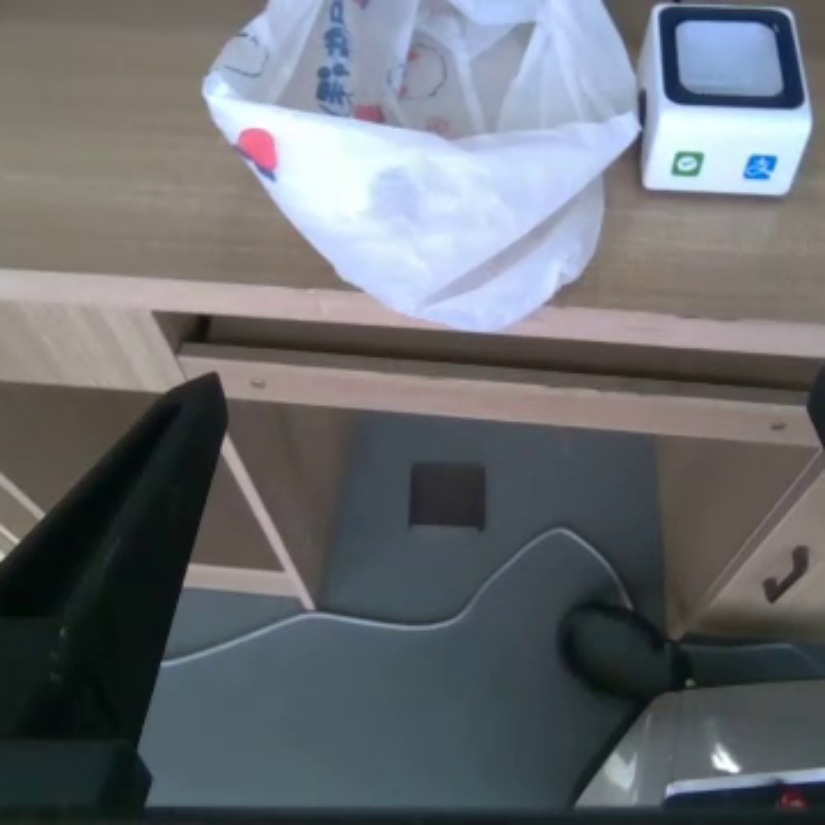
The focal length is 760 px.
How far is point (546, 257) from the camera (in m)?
0.430
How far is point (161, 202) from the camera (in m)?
0.500
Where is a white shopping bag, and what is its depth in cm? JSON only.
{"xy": [441, 184], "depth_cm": 39.7}
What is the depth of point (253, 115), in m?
0.389
